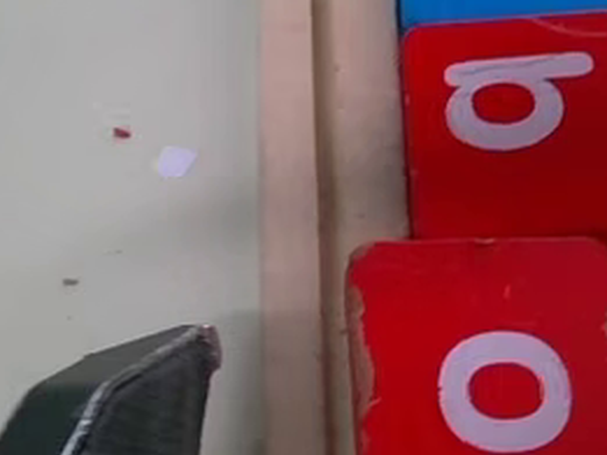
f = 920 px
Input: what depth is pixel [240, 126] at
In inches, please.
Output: 5.1 inches
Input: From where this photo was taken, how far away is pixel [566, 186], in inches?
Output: 4.3 inches
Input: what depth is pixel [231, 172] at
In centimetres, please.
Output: 12.8 centimetres
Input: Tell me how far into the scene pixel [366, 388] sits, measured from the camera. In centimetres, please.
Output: 9.8 centimetres
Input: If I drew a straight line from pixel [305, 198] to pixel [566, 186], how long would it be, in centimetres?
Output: 3.4 centimetres
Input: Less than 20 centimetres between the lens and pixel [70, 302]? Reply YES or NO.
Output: YES
